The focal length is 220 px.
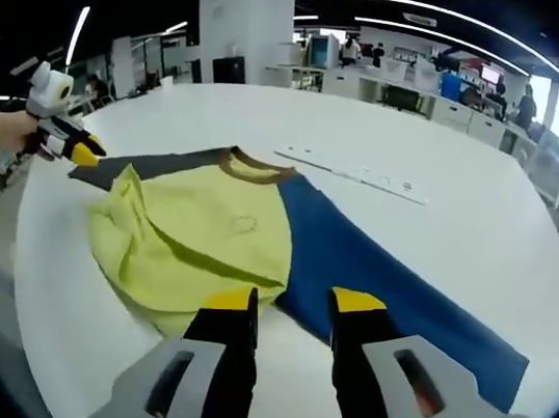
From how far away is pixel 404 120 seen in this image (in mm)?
619

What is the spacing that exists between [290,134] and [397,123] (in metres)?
0.375

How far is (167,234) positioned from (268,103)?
0.628 meters

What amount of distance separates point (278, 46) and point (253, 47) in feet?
1.200

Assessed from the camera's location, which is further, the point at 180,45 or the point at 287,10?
the point at 180,45

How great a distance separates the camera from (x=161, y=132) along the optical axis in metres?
0.531

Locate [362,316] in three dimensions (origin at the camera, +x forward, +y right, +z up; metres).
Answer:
(0.079, 0.033, -0.045)

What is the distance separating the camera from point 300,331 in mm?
170

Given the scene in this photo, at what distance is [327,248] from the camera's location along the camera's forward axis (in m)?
0.231

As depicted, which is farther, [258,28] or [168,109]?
[258,28]

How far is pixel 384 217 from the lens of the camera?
0.275 m

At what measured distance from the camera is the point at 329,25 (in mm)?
4548

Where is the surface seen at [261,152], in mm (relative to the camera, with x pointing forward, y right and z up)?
(415, -36, 108)

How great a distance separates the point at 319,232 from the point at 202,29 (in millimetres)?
3545

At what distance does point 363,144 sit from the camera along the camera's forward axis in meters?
0.449

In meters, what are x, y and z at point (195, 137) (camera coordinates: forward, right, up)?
(0.487, -0.205, 0.170)

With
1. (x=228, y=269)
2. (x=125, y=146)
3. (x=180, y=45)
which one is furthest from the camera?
(x=180, y=45)

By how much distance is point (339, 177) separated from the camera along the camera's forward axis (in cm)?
34.8

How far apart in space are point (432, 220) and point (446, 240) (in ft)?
0.132

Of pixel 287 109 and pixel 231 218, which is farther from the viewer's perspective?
pixel 287 109

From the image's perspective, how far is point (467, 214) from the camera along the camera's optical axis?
26.7 centimetres

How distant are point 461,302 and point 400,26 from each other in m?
6.959

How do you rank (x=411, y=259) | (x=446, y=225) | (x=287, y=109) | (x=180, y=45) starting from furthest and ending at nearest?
1. (x=180, y=45)
2. (x=287, y=109)
3. (x=446, y=225)
4. (x=411, y=259)
